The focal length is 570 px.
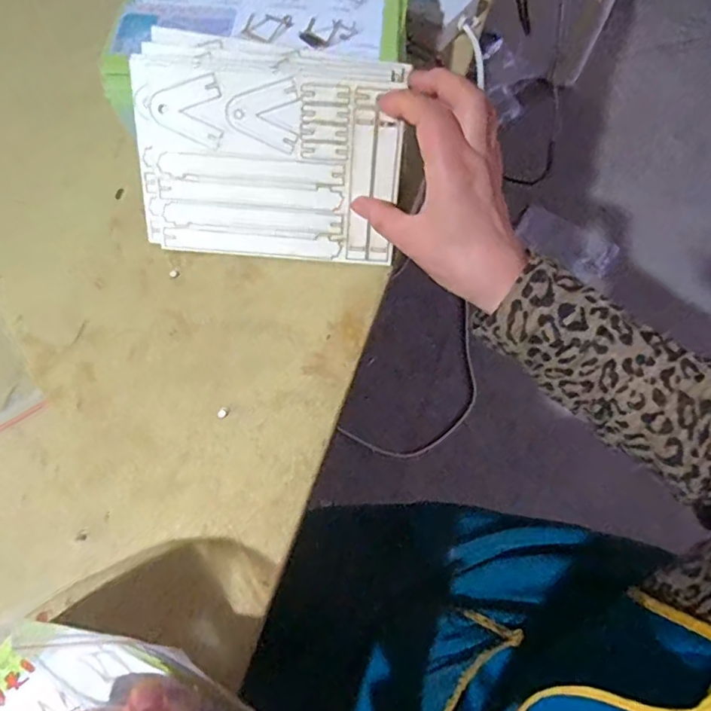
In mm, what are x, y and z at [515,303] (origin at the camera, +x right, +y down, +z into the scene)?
(105, -34, 372)

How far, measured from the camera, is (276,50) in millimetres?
388

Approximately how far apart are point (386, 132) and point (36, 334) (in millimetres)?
292

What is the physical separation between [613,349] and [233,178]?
292 millimetres

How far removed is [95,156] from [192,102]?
0.435 ft

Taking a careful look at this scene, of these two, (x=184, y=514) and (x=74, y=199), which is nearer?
(x=184, y=514)

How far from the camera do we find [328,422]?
39.3 centimetres

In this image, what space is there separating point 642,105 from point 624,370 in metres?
1.392

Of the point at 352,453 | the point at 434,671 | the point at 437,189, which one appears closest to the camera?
the point at 437,189

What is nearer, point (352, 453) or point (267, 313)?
point (267, 313)

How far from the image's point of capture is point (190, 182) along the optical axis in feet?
1.376

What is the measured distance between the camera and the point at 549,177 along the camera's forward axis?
1398 millimetres

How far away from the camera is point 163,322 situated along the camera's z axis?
419 millimetres

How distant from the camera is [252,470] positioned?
374mm

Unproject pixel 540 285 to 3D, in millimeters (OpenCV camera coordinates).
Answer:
(121, -46, 370)

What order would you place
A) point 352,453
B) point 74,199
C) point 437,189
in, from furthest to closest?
point 352,453
point 74,199
point 437,189

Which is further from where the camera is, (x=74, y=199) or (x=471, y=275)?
(x=74, y=199)

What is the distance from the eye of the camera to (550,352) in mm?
384

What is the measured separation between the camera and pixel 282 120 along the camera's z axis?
1.304 feet

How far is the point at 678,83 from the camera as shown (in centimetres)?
152.0

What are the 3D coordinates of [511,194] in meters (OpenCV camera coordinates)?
(0.364, -0.375, 1.319)

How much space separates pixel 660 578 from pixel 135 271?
41.0 cm

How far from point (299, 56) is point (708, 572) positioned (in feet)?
1.298
